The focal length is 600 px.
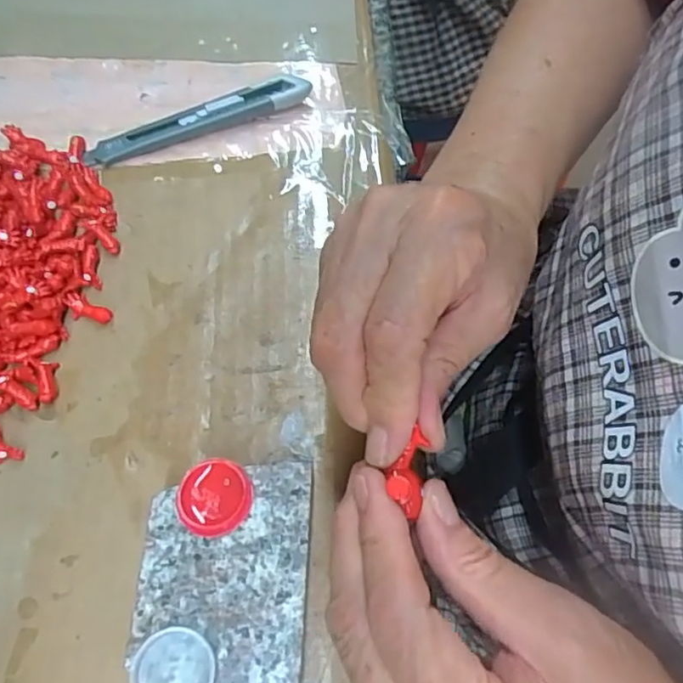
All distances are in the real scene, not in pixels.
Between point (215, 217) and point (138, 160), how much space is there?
0.182ft

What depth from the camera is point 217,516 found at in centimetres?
22.9

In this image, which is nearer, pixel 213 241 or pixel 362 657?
pixel 362 657

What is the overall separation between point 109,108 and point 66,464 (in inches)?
7.87

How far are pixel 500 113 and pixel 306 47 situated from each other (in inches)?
5.95

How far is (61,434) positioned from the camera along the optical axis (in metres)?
0.261

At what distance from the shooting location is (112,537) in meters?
0.245

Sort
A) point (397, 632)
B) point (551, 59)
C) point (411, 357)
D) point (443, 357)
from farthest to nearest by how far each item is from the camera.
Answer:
point (551, 59)
point (443, 357)
point (411, 357)
point (397, 632)

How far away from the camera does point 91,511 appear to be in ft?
0.817

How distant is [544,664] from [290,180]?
24.4cm

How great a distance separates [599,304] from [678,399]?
4.5cm

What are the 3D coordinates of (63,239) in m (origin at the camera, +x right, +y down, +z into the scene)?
(-0.132, -0.049, 0.287)

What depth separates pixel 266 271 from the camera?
11.62 inches

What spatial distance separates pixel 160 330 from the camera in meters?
0.281

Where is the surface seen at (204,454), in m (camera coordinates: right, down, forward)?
(-0.058, 0.048, 0.258)

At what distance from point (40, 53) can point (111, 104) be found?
62 mm

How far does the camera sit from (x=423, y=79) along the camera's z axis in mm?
611

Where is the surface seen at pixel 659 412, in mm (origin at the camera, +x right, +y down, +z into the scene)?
(100, 22, 186)

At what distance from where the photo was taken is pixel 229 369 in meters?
0.274

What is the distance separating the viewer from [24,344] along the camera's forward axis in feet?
0.883

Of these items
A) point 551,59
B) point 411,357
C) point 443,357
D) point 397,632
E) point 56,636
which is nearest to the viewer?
point 397,632

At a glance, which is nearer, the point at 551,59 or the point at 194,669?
the point at 194,669

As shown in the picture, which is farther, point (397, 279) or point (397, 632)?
point (397, 279)
